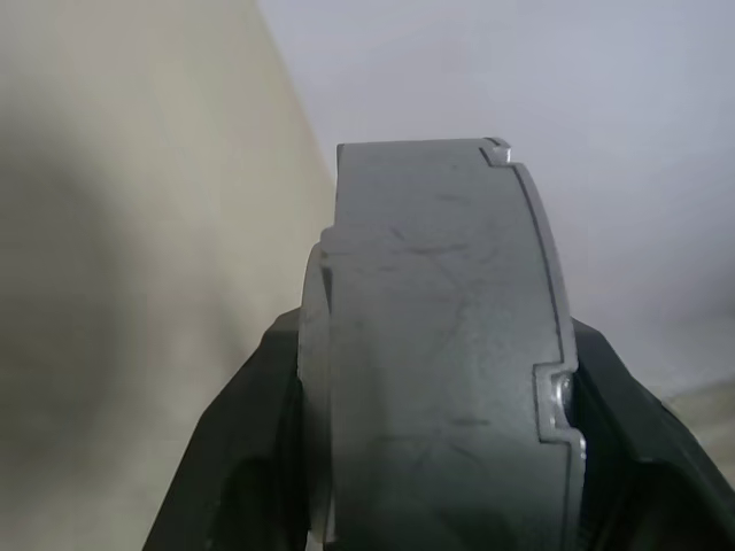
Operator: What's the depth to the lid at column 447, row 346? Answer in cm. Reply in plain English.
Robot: Maybe 6.1 cm.
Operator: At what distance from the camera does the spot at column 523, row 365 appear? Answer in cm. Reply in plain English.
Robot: That's 6.0 cm.
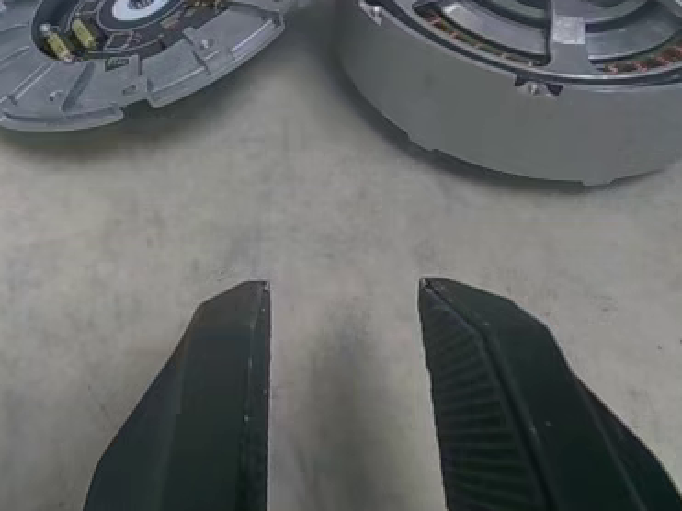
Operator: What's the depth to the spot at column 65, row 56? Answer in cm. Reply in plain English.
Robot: Maybe 13.7 cm.
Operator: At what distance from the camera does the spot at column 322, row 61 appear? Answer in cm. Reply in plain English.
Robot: That's 15.4 cm.
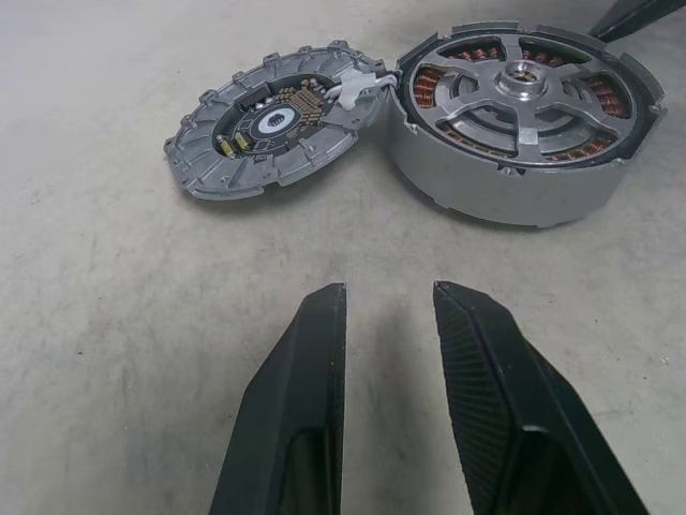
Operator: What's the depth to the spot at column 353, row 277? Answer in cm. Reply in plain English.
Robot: Maybe 11.9 cm.
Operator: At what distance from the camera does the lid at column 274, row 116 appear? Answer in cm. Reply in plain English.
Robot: That's 14.9 cm.
